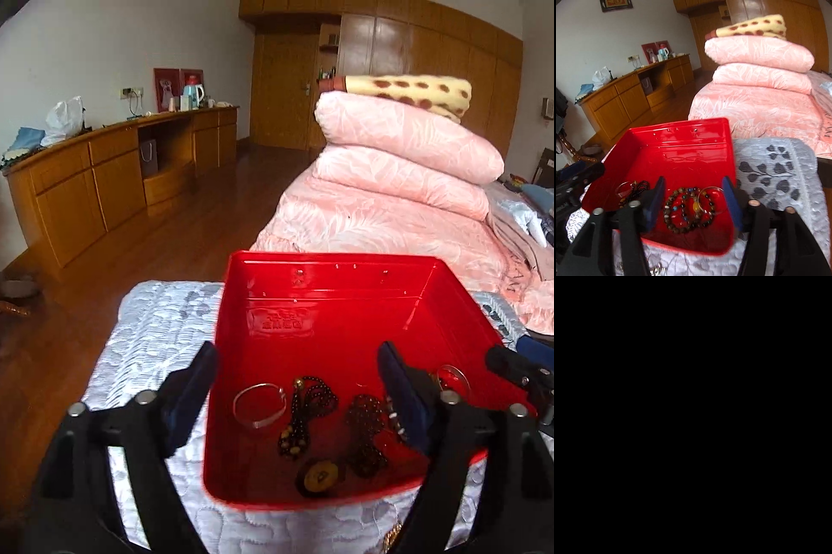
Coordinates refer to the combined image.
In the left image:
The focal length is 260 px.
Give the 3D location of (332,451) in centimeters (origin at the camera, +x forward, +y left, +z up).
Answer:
(16.8, -4.1, -13.6)

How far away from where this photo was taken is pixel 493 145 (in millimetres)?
2086

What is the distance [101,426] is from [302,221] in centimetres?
66.2

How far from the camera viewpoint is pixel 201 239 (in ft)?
4.593

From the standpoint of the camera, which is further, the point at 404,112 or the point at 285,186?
the point at 285,186

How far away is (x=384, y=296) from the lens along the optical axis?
1.018ft

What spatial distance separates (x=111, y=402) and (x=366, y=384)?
242 millimetres

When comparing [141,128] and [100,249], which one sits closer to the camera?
[100,249]

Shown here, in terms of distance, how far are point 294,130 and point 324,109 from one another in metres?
3.151

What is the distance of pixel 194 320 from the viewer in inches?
11.01

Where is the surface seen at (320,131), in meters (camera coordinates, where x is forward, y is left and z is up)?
(3.288, -0.577, 2.066)

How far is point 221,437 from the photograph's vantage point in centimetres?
15.5

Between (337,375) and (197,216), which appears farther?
(197,216)

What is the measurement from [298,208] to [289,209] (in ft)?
0.082

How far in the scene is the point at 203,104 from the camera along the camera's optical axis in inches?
73.95

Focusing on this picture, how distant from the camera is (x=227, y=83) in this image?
8.746ft

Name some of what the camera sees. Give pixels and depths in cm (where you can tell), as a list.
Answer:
- quilted grey-and-white cover (161, 323): 27.3 cm
- silver bangle (260, 404)
- dark bead string (312, 409)
- round amber pendant (319, 476): 14.8 cm

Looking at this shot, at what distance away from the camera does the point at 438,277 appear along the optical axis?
27.6cm
